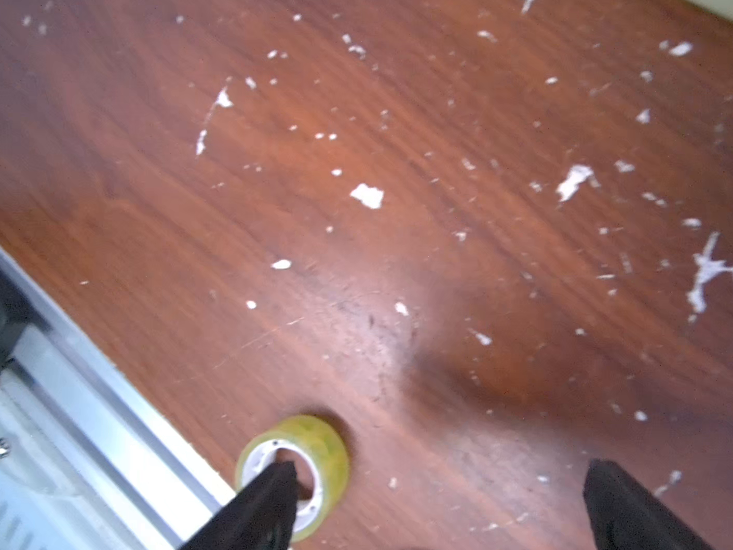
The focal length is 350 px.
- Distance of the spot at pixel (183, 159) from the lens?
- Its depth is about 190 millimeters.
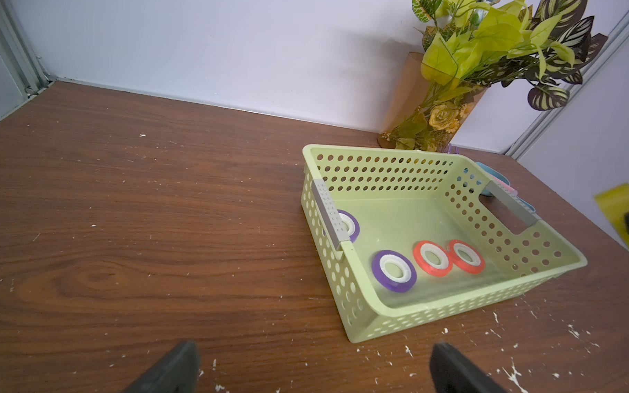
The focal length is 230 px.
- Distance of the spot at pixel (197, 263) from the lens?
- Its depth is about 237 millimeters.
